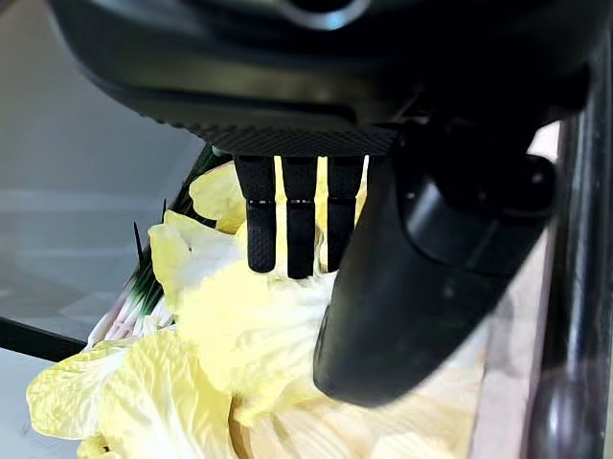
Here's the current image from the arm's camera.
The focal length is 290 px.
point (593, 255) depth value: 4.4 inches
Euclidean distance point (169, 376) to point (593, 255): 9.2 inches
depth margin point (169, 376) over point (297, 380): 1.7 inches
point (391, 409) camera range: 5.6 inches
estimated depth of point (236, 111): 2.3 inches
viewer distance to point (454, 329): 2.5 inches
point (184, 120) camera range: 2.4 inches
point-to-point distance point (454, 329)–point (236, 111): 2.6 inches
